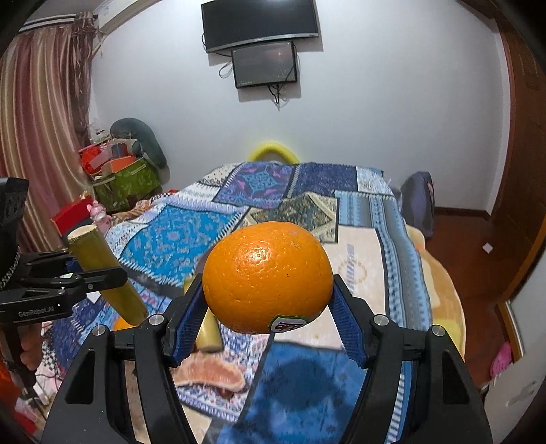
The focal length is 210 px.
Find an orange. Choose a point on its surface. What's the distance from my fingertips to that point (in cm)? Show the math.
Where the fingertips would meet: pixel (268, 285), depth: about 12.9 cm
Orange: pixel (268, 277), depth: about 8.5 cm
Forward = object depth - fingertip depth = 8.5 - 12.9 = -4.4 cm
Right of the fingertips: about -0.1 cm
Down from the fingertips: about -1.6 cm
Total distance = sqrt(forward^2 + right^2 + down^2) = sqrt((-4.4)^2 + (-0.1)^2 + (-1.6)^2) = 4.7 cm
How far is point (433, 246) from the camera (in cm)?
111.0
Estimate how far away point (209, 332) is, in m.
0.249
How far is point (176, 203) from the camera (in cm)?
60.8
